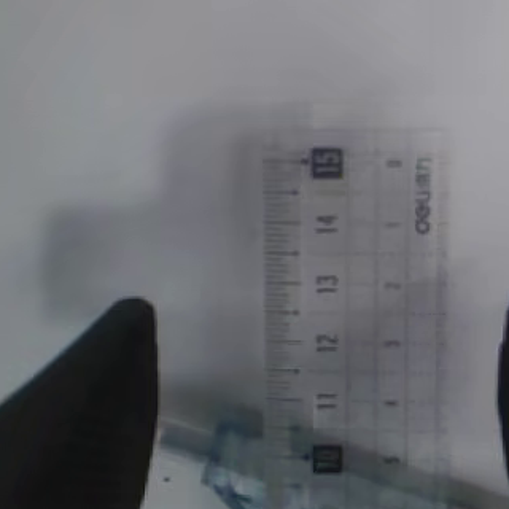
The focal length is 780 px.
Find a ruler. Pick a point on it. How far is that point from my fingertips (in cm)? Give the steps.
Where the fingertips would meet: pixel (329, 353), depth ≈ 12.0 cm
Ruler: pixel (353, 198), depth ≈ 13.4 cm
Forward = object depth − fingertip depth = 13.4 − 12.0 = 1.4 cm
Right of the fingertips ≈ 0.4 cm
Down from the fingertips ≈ -2.3 cm
Total distance = √(forward² + right² + down²) = √(1.4² + 0.4² + (-2.3)²) = 2.7 cm
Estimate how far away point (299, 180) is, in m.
0.13
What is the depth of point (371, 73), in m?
0.13
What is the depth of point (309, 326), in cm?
13.8
